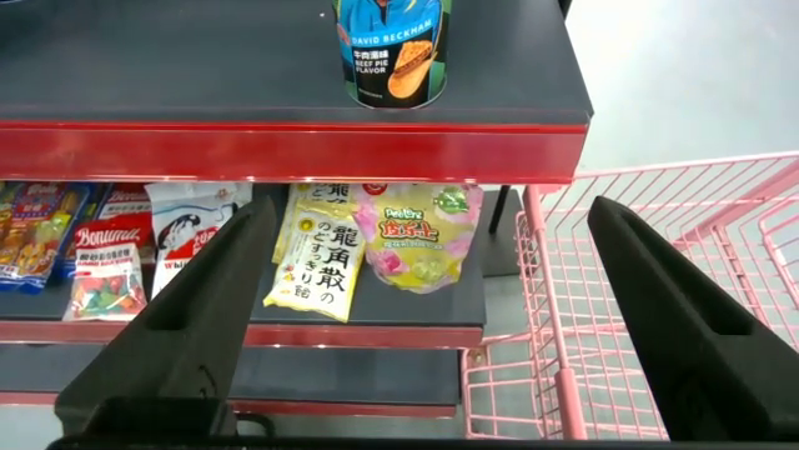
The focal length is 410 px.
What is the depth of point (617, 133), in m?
1.599
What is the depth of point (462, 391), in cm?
92.3
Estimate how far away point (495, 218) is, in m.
1.197
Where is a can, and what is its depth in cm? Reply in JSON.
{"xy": [392, 30], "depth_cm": 19.8}
